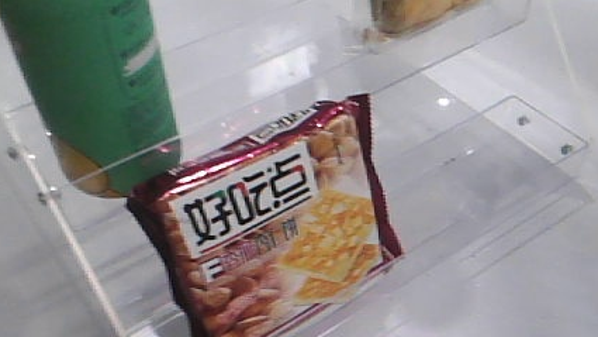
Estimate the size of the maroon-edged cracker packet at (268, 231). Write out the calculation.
Actual size ~ 13.7 cm
Edges: (169, 278), (379, 181)
Apparent size = sqrt((379 - 169)**2 + (278 - 181)**2) = 231 px
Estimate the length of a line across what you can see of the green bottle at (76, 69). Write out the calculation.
Actual size ~ 6.1 cm
Edges: (27, 81), (159, 51)
Apparent size = sqrt((159 - 27)**2 + (81 - 51)**2) = 135 px
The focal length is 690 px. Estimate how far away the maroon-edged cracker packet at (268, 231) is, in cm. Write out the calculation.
Depth = focal length * actual size / apparent size = 690 * 13.7 / 231 = 40.9 cm
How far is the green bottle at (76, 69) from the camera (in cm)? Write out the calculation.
Depth = focal length * actual size / apparent size = 690 * 6.1 / 135 = 31.2 cm
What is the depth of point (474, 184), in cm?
52.6
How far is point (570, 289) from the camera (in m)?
0.457
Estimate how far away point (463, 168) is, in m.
0.538
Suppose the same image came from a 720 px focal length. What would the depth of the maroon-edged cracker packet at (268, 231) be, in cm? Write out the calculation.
Depth = focal length * actual size / apparent size = 720 * 13.7 / 231 = 42.7 cm
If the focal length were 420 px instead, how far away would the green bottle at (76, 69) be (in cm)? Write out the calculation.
Depth = focal length * actual size / apparent size = 420 * 6.1 / 135 = 19.0 cm
